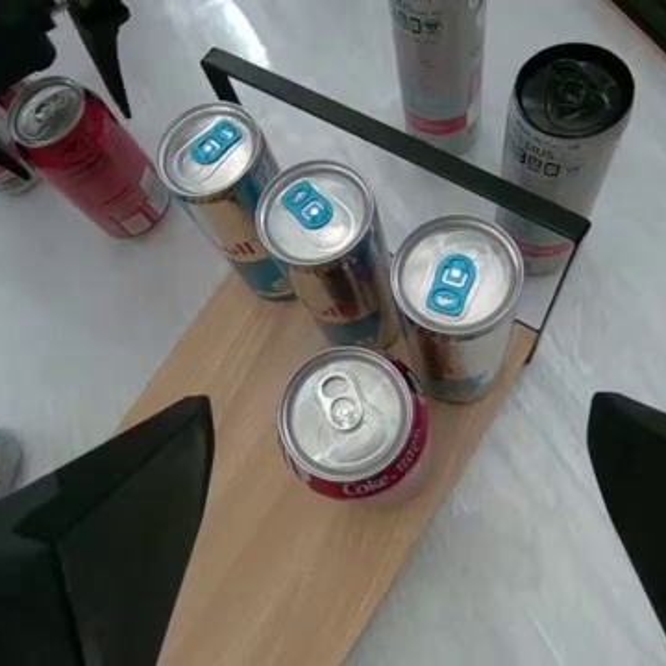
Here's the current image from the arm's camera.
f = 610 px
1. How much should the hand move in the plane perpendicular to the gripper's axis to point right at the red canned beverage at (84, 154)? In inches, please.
left: 7.1 in, up: 1.1 in
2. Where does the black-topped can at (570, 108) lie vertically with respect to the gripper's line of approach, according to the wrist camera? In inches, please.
up: 2.2 in
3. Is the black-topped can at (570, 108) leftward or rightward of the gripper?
right
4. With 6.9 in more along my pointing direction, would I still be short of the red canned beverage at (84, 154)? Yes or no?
yes
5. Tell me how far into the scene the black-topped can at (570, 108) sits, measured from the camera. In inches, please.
11.1 in
